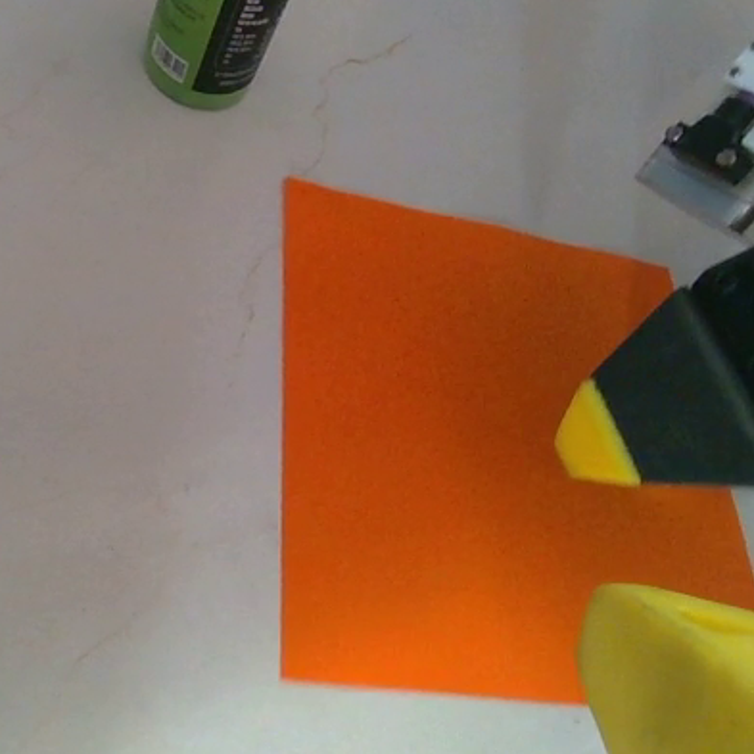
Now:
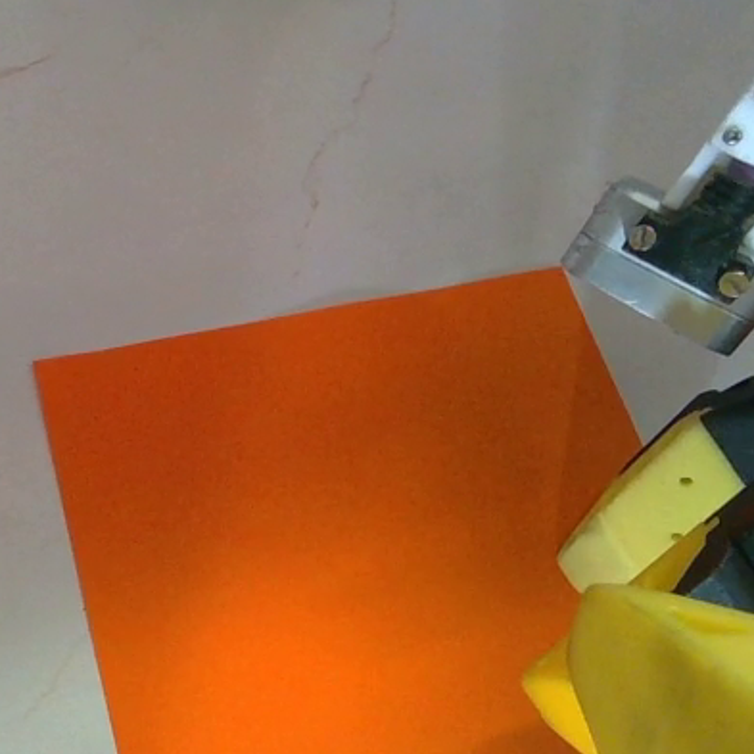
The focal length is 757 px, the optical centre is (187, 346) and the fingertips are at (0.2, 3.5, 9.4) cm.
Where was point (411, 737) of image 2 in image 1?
out of view
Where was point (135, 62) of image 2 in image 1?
[83, 182]
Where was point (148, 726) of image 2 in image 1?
out of view
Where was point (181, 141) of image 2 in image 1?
[125, 255]
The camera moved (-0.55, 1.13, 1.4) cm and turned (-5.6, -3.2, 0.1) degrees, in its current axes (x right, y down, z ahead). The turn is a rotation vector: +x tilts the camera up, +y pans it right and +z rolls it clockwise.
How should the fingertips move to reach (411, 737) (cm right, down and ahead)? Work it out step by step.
Match in image 1: out of view, so can't triangulate
Depth by eye ≈ 21.1 cm
Right of the camera = (x - centre x) · depth / focal length = (411 - 187) · 21.1 / 757 = 6.2 cm
Down from the camera = (y - centre y) · depth / focal length = (737 - 346) · 21.1 / 757 = 10.9 cm
From the fingertips = (right, down, depth) - fingertips = (6.2, 10.9, 21.1) - (0.2, 3.5, 9.4) = (6.0, 7.4, 11.7) cm
Between the fingers? no
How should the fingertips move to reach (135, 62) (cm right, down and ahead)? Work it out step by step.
Match in image 1: (83, 182)
Lens distortion: small
Without the rotation = (83, 182) rotated by (5.6, 3.2, -0.1) degrees = (123, 104)
Shift in y = 104 - 62 = 42 px
Pixels from centre = 104 - 346 = -242 px
Depth = (focal length · move down - pixels from centre · move ahead) / shift = (757 · 1.13 - (-242) · 1.4) / 42 = (855.41 - (-338.8)) / 42 = 1194.21 / 42 = 28.4 cm
Right of the camera = (x - centre x) · depth / focal length = (135 - 187) · 28.4 / 757 = -2.0 cm
Down from the camera = (y - centre y) · depth / focal length = (62 - 346) · 28.4 / 757 = -10.7 cm
From the fingertips = (right, down, depth) - fingertips = (-2.0, -10.7, 28.4) - (0.2, 3.5, 9.4) = (-2.2, -14.2, 19.0) cm
Between the fingers? no
